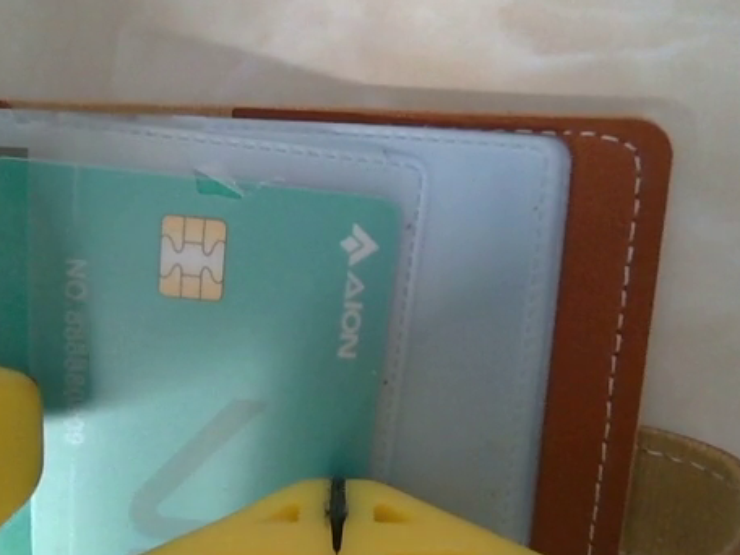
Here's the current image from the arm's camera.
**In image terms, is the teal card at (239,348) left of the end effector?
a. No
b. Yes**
b

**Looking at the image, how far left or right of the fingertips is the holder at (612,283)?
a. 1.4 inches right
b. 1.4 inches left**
a

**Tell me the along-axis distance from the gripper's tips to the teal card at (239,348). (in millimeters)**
7 millimeters

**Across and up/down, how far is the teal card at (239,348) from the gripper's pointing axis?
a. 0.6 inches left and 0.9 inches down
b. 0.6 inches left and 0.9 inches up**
b

